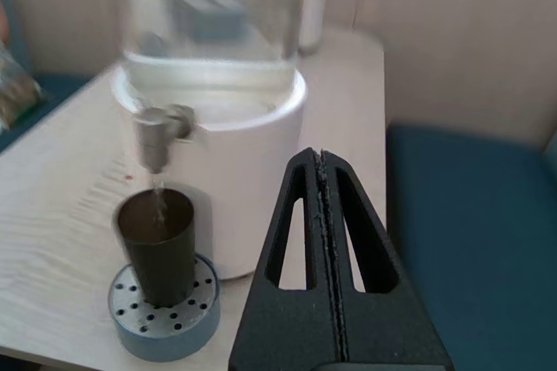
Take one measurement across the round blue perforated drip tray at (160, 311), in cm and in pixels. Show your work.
Physical size ≈ 11.5 cm
Endpoints: (112, 318), (221, 303)
Size in pixels = √((221 - 112)² + (318 - 303)²) = 110 px
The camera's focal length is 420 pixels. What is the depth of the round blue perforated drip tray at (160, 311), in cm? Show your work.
Depth = focal length × physical size / size in pixels = 420 × 11.5 / 110 = 43.9 cm
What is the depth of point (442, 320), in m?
0.863
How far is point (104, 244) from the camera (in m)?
0.568
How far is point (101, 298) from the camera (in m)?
0.504
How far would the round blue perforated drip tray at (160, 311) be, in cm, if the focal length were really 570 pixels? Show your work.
Depth = focal length × physical size / size in pixels = 570 × 11.5 / 110 = 59.6 cm
